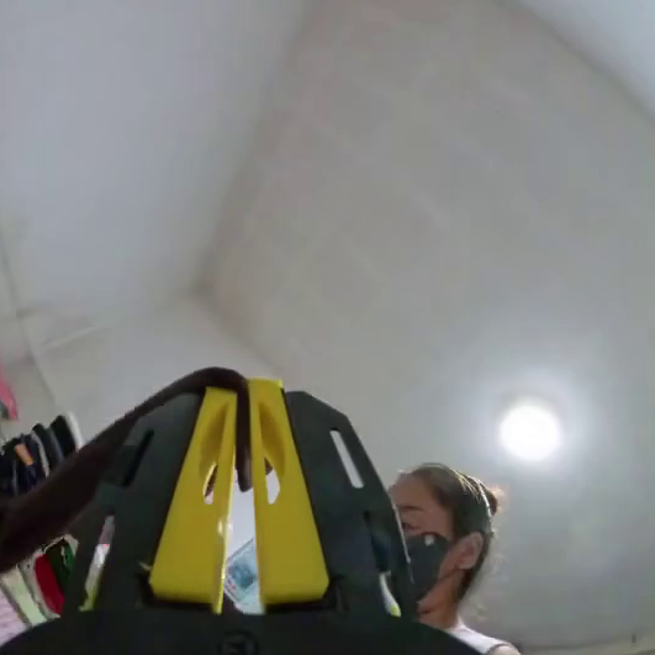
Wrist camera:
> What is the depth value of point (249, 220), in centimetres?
~298.3 cm
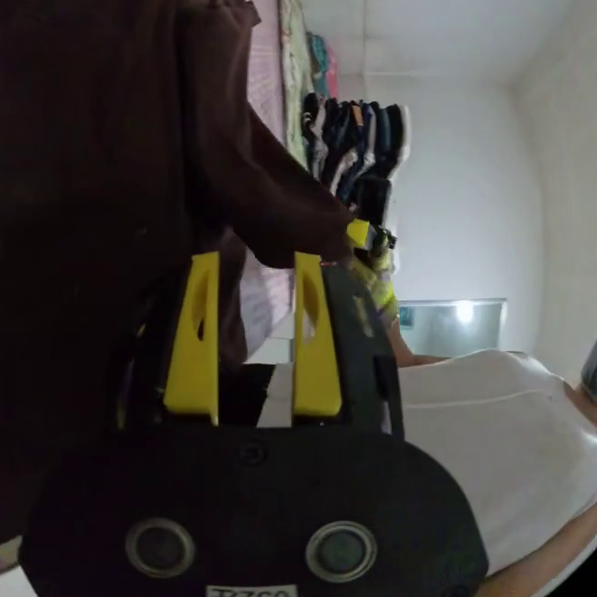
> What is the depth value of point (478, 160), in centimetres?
~198.4 cm
